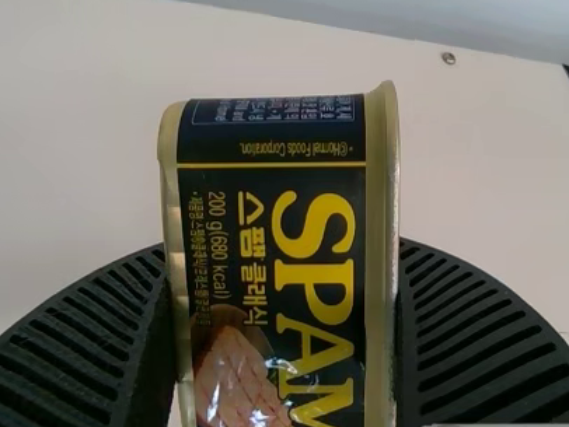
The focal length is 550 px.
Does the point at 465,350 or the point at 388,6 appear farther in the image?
the point at 388,6

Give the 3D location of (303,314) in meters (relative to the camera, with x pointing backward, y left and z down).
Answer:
(-0.111, -0.004, 0.021)

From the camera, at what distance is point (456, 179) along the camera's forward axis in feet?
1.37

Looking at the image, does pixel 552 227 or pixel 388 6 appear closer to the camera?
pixel 552 227

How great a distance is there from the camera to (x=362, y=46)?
45.7 cm

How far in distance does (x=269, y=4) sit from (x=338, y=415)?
0.44 m

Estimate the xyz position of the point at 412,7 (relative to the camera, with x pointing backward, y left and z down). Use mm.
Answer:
(-524, -123, -197)

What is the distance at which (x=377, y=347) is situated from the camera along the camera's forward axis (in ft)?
0.36

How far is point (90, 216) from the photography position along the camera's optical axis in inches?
11.87

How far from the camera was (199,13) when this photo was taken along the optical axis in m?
0.41

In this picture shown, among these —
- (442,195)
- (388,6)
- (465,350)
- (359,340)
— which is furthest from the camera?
(388,6)

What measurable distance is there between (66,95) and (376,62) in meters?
0.24

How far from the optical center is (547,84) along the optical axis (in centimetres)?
53.0

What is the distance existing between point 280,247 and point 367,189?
0.02 m

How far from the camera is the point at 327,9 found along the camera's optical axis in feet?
1.65

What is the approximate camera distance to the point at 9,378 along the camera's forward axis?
0.290ft

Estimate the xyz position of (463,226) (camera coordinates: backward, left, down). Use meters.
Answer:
(-0.395, -0.132, 0.009)

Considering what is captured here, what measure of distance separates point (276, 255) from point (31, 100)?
0.878 feet

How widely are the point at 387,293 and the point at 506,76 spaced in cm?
47.0

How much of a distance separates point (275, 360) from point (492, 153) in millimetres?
387

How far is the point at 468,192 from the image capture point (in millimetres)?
414

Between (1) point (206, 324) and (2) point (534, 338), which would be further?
(1) point (206, 324)

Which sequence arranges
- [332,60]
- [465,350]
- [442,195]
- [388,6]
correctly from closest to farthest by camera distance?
[465,350] → [442,195] → [332,60] → [388,6]
